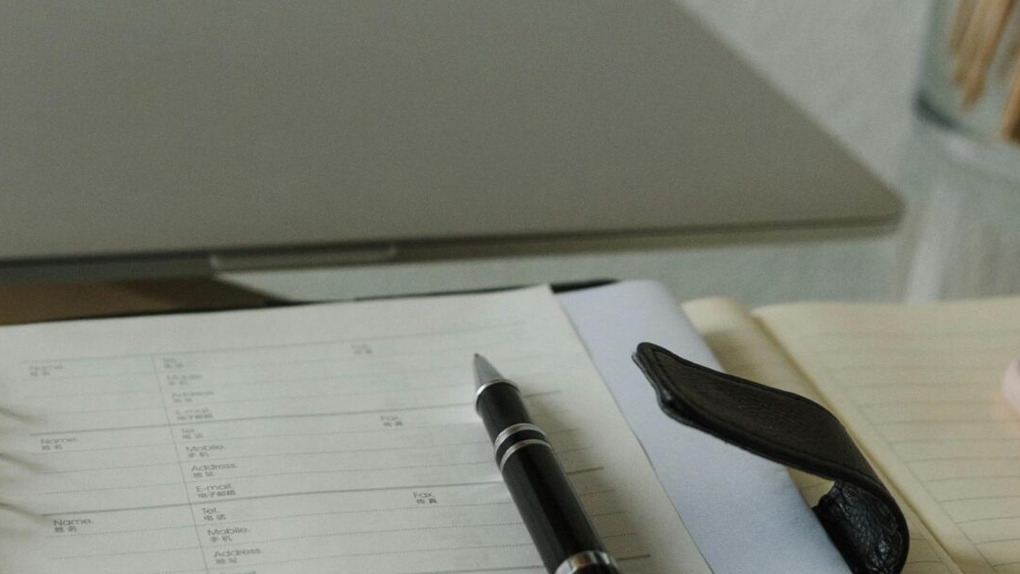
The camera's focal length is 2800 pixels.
In camera coordinates, the black leather strap has a depth of 0.519 m.
Between the surface at [361, 567] and the surface at [581, 200], the one that comes first in depth is the surface at [361, 567].
The laptop lid sits 0.709 m from the camera.
Relative to the camera, the surface at [508, 250] sits at a depth of 0.659 m.
Relative to the camera, the surface at [999, 546] sits at a depth of 0.551 m.
A string stretched from the black leather strap near [790, 445] to the laptop lid near [176, 111] would measure 0.238 m.
